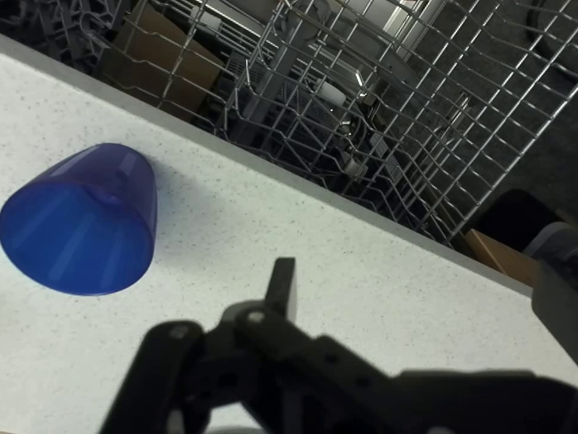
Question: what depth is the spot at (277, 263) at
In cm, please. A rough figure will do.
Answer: ~15 centimetres.

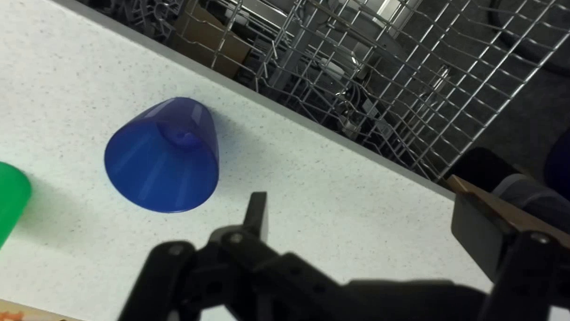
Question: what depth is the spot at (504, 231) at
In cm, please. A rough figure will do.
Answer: ~12 centimetres.

